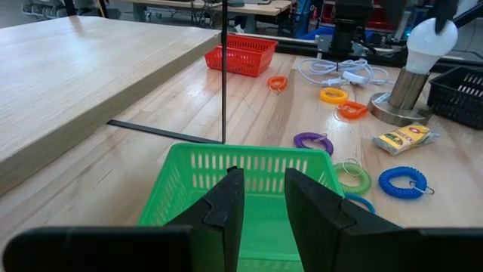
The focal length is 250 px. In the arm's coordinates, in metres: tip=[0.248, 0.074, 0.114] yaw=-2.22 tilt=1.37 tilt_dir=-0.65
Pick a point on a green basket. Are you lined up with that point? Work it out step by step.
Green basket: pixel (198, 162)
Going straight down, the gripper lands: below the picture
Offset right in the picture ≈ -0.057 m
Offset up in the picture ≈ 0.116 m
Picture right, in the arm's axes = (cos(yaw), sin(yaw)) = (cos(-2.22), sin(-2.22)) = (-0.605, -0.797)
Picture up, in the arm's axes = (-sin(yaw), cos(yaw)) = (0.797, -0.605)
Move = offset right × picture right + offset up × picture up = -0.057 × (-0.605, -0.797) + 0.116 × (0.797, -0.605) = (0.127, -0.025) m
Target = tip + move = (0.248, 0.074) + (0.127, -0.025) = (0.375, 0.049) m
Distance to move = √(0.127² + (-0.025)²) = 0.129 m
Lined up (within 0.02 m)? 0.129 ≥ 0.02, so no
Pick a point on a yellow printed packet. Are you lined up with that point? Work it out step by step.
Yellow printed packet: pixel (411, 136)
Going straight down, the gripper lands: below the picture
Offset right in the picture ≈ 0.224 m
Offset up in the picture ≈ 0.209 m
Picture right, in the arm's axes = (cos(yaw), sin(yaw)) = (cos(-2.22), sin(-2.22)) = (-0.605, -0.797)
Picture up, in the arm's axes = (-sin(yaw), cos(yaw)) = (0.797, -0.605)
Move = offset right × picture right + offset up × picture up = 0.224 × (-0.605, -0.797) + 0.209 × (0.797, -0.605) = (0.031, -0.305) m
Target = tip + move = (0.248, 0.074) + (0.031, -0.305) = (0.279, -0.231) m
Distance to move = √(0.031² + (-0.305)²) = 0.307 m
Lined up (within 0.02 m)? 0.307 ≥ 0.02, so no
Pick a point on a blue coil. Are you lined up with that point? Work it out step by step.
Blue coil: pixel (403, 171)
Going straight down, the gripper lands: below the picture
Offset right in the picture ≈ 0.186 m
Offset up in the picture ≈ 0.151 m
Picture right, in the arm's axes = (cos(yaw), sin(yaw)) = (cos(-2.22), sin(-2.22)) = (-0.605, -0.797)
Picture up, in the arm's axes = (-sin(yaw), cos(yaw)) = (0.797, -0.605)
Move = offset right × picture right + offset up × picture up = 0.186 × (-0.605, -0.797) + 0.151 × (0.797, -0.605) = (0.008, -0.240) m
Target = tip + move = (0.248, 0.074) + (0.008, -0.240) = (0.256, -0.166) m
Distance to move = √(0.008² + (-0.240)²) = 0.240 m
Lined up (within 0.02 m)? 0.240 ≥ 0.02, so no
